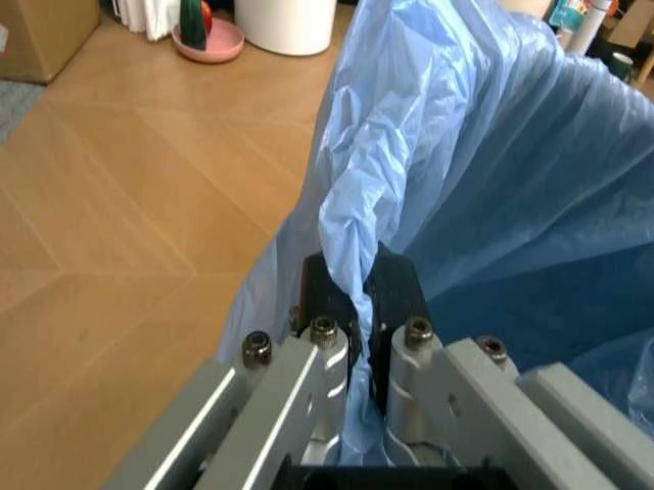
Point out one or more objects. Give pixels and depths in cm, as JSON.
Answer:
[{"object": "crinkly light-blue bag", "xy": [491, 173], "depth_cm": 18.5}]

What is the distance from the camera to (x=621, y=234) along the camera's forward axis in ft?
0.604

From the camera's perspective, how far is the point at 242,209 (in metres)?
0.667

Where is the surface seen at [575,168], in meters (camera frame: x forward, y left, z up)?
(0.177, -0.138, 0.031)

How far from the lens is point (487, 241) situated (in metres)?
0.211

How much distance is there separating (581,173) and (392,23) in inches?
5.08

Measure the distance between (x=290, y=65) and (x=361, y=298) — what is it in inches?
42.52

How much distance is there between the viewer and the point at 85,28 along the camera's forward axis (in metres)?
0.904

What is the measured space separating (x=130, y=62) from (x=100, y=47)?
10.5 centimetres

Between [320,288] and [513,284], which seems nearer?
[320,288]

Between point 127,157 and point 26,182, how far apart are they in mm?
175

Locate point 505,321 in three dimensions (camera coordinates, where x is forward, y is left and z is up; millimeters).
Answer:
(231, -129, -40)

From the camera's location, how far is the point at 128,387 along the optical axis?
1.485 feet

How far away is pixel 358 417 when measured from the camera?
10.7 centimetres

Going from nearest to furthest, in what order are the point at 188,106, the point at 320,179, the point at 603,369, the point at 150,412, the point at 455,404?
the point at 455,404, the point at 320,179, the point at 603,369, the point at 150,412, the point at 188,106

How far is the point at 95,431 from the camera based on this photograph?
16.41 inches

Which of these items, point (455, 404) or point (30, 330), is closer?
point (455, 404)

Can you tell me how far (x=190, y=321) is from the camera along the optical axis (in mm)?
521
